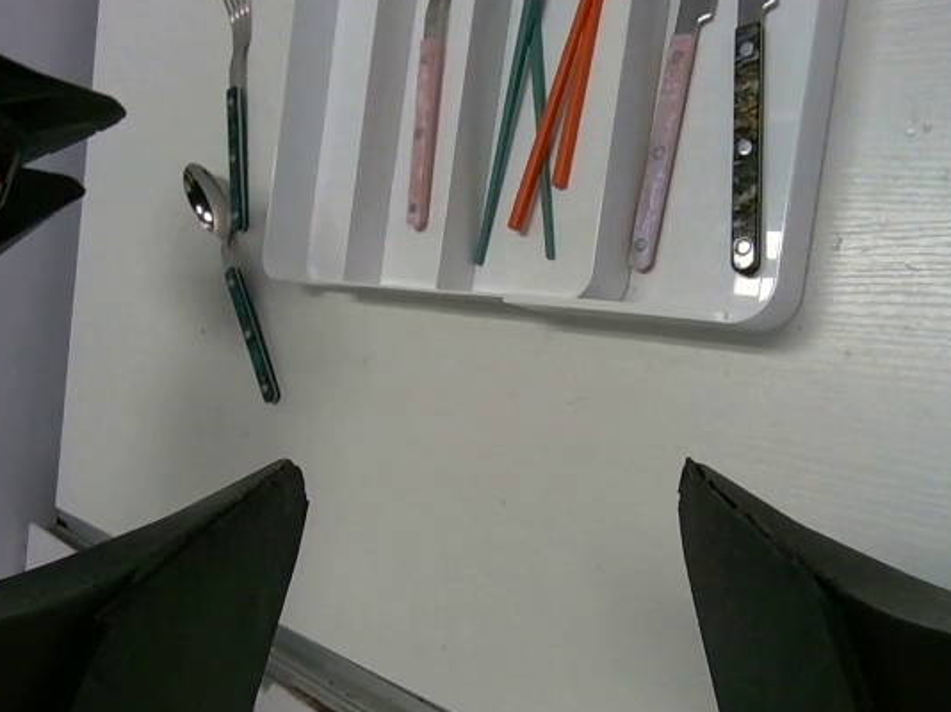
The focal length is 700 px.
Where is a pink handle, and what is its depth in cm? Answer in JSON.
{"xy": [681, 63], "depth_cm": 34.0}
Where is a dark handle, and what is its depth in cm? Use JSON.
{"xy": [237, 285], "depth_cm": 54.1}
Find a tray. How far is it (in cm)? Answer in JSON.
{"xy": [339, 232], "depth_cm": 48.5}
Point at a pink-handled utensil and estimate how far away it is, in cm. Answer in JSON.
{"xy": [431, 72], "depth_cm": 43.2}
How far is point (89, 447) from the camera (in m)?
0.703
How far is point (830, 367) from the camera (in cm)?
30.3
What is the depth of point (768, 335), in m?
0.319
